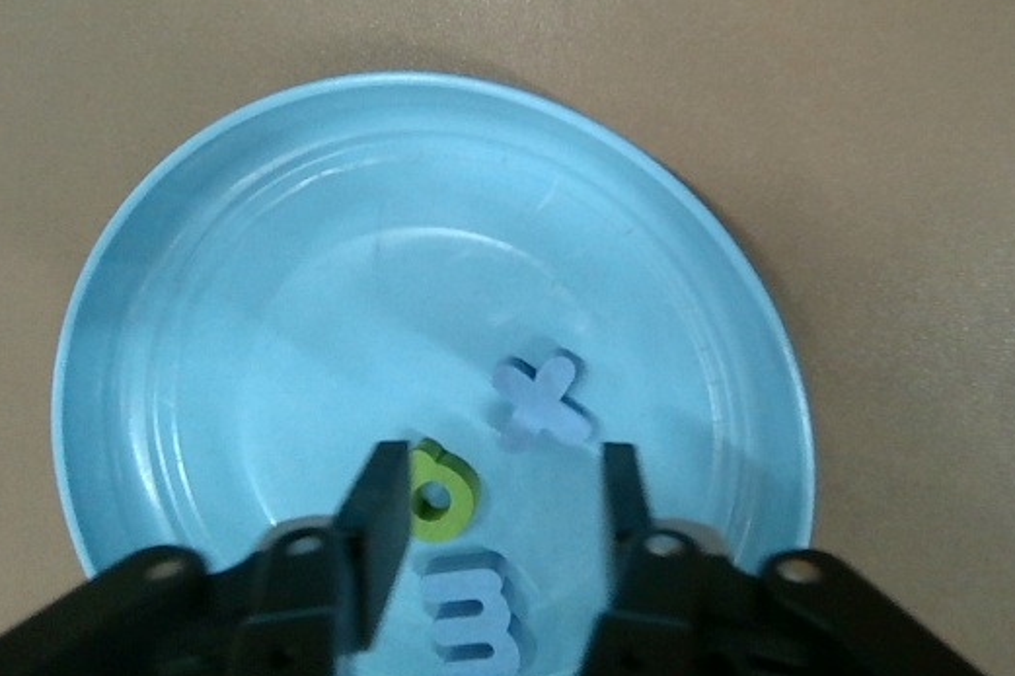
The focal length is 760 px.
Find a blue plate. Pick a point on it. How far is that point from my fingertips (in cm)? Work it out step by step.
Where the fingertips would meet: at (502, 512), depth: about 16.4 cm
Blue plate: at (312, 291), depth: about 21.3 cm
Forward = object depth - fingertip depth = 21.3 - 16.4 = 4.9 cm
Right of the fingertips: about -5.6 cm
Down from the fingertips: about -4.4 cm
Total distance = sqrt(forward^2 + right^2 + down^2) = sqrt(4.9^2 + (-5.6)^2 + (-4.4)^2) = 8.6 cm
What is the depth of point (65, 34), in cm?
21.7
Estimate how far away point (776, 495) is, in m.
0.188
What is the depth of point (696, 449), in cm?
20.0
